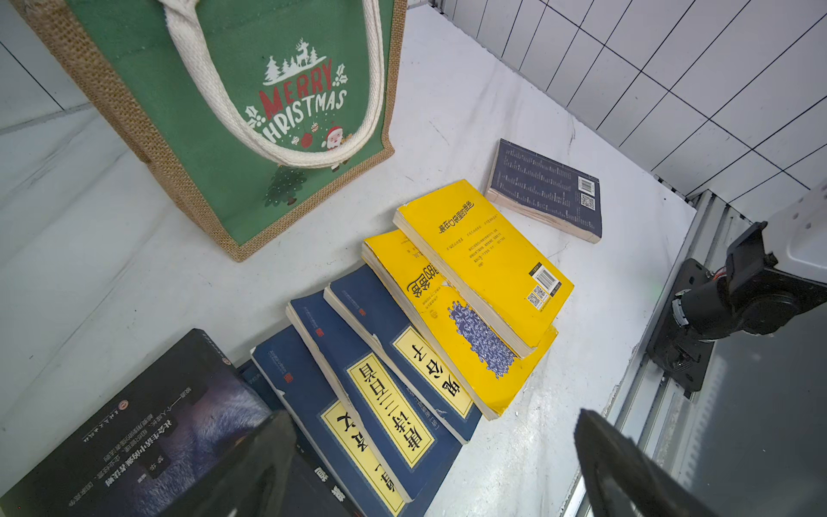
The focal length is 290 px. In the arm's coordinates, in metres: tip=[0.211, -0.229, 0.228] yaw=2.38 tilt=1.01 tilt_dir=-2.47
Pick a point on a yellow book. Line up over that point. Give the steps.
Yellow book: pixel (509, 282)
Where the gripper would land: (385, 433)
Gap right in the image ≈ 0.134 m
Gap up in the image ≈ 0.142 m
Image right, in the arm's axes = (cos(yaw), sin(yaw)) = (cos(2.38), sin(2.38)) = (-0.724, 0.690)
Image up, in the arm's axes = (-sin(yaw), cos(yaw)) = (-0.690, -0.724)
Move = gap right · image right + gap up · image up = 0.134 · (-0.724, 0.690) + 0.142 · (-0.690, -0.724) = (-0.195, -0.010) m
New position = tip + move = (0.211, -0.229) + (-0.195, -0.010) = (0.016, -0.239) m
Distance to move = √((-0.195)² + (-0.010)²) = 0.195 m
Lined up before the move (within 0.02 m)? 0.195 ≥ 0.02, so no
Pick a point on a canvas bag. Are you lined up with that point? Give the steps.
Canvas bag: pixel (245, 94)
Where the gripper would land: (385, 433)
Gap right in the image ≈ -0.127 m
Gap up in the image ≈ 0.206 m
Image right, in the arm's axes = (cos(yaw), sin(yaw)) = (cos(2.38), sin(2.38)) = (-0.724, 0.690)
Image up, in the arm's axes = (-sin(yaw), cos(yaw)) = (-0.690, -0.724)
Move = gap right · image right + gap up · image up = -0.127 · (-0.724, 0.690) + 0.206 · (-0.690, -0.724) = (-0.050, -0.237) m
New position = tip + move = (0.211, -0.229) + (-0.050, -0.237) = (0.161, -0.466) m
Distance to move = √((-0.050)² + (-0.237)²) = 0.242 m
Lined up (within 0.02 m)? 0.242 ≥ 0.02, so no
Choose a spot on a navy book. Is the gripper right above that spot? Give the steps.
Navy book: pixel (535, 185)
Where the gripper would land: (385, 433)
Gap right in the image ≈ 0.213 m
Gap up in the image ≈ 0.313 m
Image right, in the arm's axes = (cos(yaw), sin(yaw)) = (cos(2.38), sin(2.38)) = (-0.724, 0.690)
Image up, in the arm's axes = (-sin(yaw), cos(yaw)) = (-0.690, -0.724)
Move = gap right · image right + gap up · image up = 0.213 · (-0.724, 0.690) + 0.313 · (-0.690, -0.724) = (-0.370, -0.080) m
New position = tip + move = (0.211, -0.229) + (-0.370, -0.080) = (-0.159, -0.309) m
Distance to move = √((-0.370)² + (-0.080)²) = 0.379 m
Lined up (within 0.02 m)? 0.379 ≥ 0.02, so no
